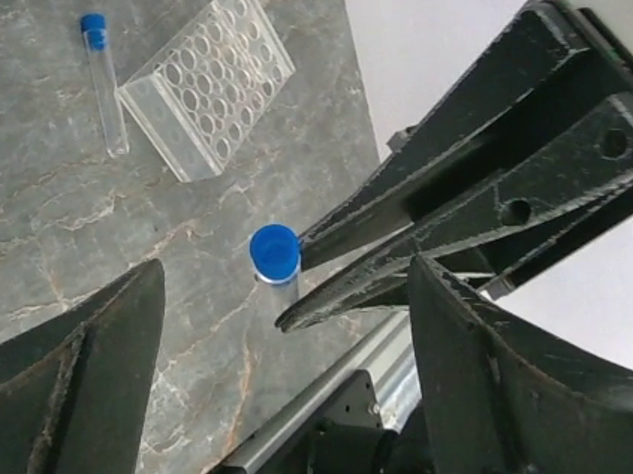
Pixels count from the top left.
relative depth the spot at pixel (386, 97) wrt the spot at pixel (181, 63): 12 inches
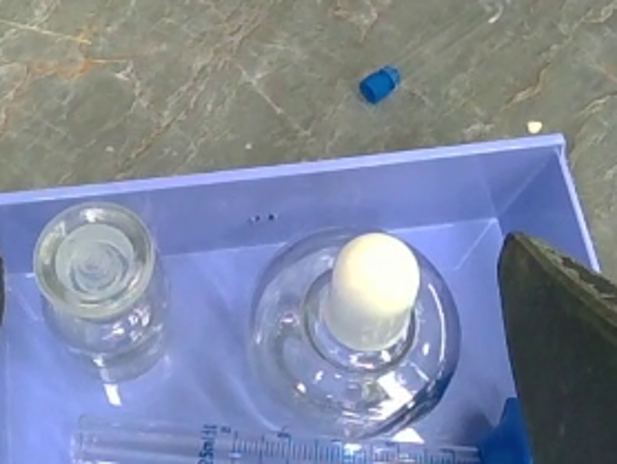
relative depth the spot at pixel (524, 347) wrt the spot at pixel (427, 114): -11 inches
